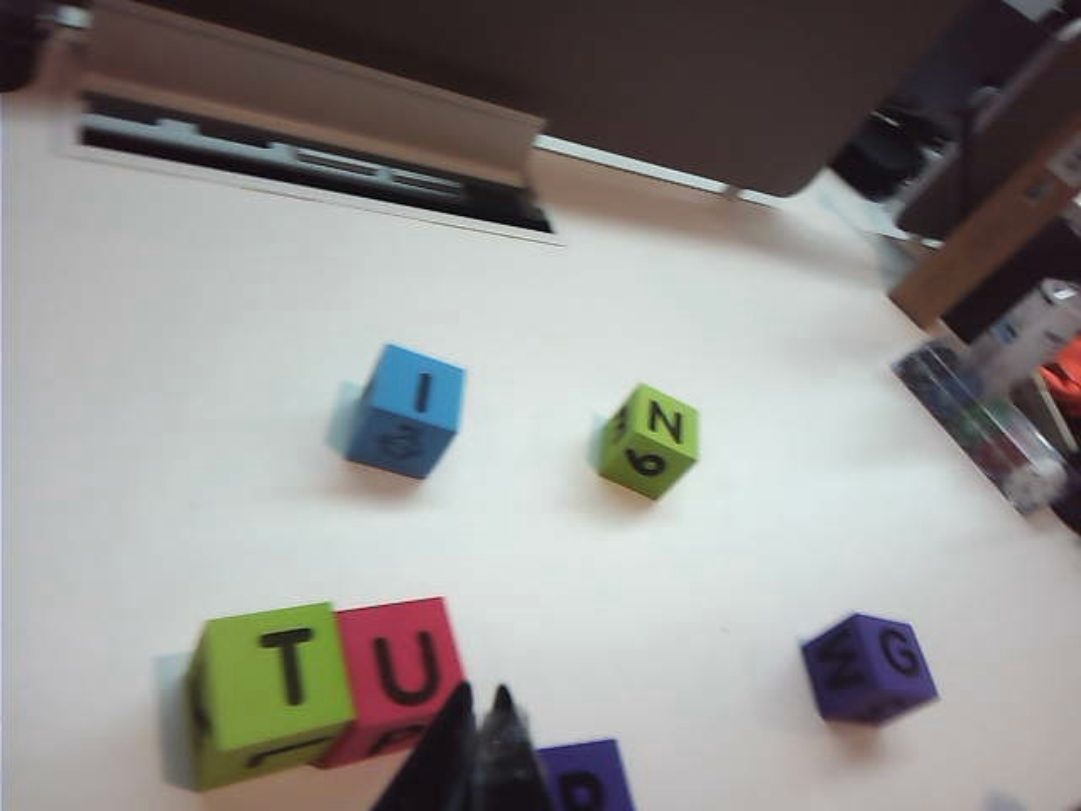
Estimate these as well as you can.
**width check, the purple block seen at (869, 671) vs 10cm: is it wider
(Y/N)**
N

**Can you estimate how wide the blue block seen at (411, 404) actually is (cm)? Tell me briefly.**
The breadth of the blue block seen at (411, 404) is about 5.4cm.

